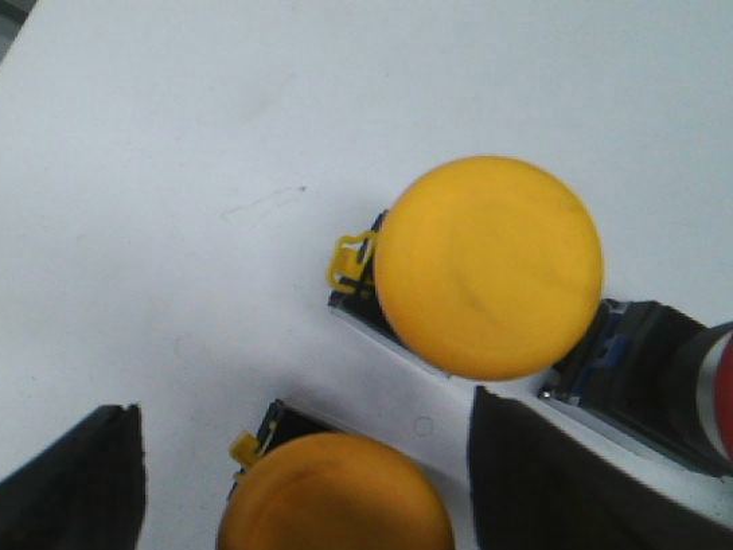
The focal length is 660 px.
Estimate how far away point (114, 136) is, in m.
0.18
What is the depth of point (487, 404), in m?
0.12
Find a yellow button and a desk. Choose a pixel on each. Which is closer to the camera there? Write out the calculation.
Yellow button: pixel (336, 546), depth: about 10.4 cm
Desk: pixel (141, 201), depth: about 18.3 cm
Comparison: 10.4 < 18.3
Answer: yellow button
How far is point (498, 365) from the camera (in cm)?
10.9
